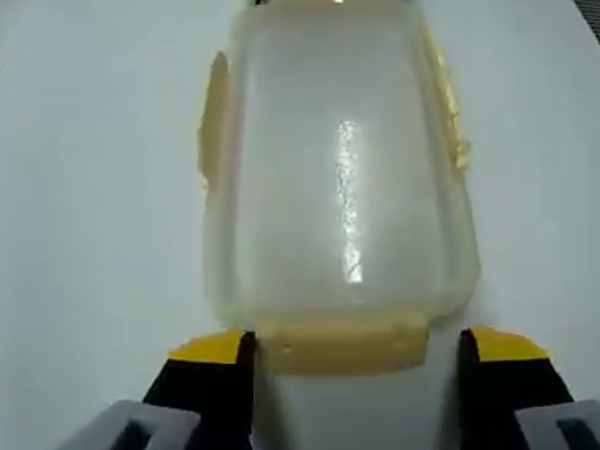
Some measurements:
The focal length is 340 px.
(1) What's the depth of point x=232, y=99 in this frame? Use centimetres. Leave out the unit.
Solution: 15.4
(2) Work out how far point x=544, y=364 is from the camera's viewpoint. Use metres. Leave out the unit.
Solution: 0.070
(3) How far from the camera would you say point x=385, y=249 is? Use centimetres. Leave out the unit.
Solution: 12.9
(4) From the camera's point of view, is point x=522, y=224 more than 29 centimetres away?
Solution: no
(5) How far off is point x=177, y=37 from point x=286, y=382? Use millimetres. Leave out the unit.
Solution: 201
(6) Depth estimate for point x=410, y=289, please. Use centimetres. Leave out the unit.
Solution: 12.4
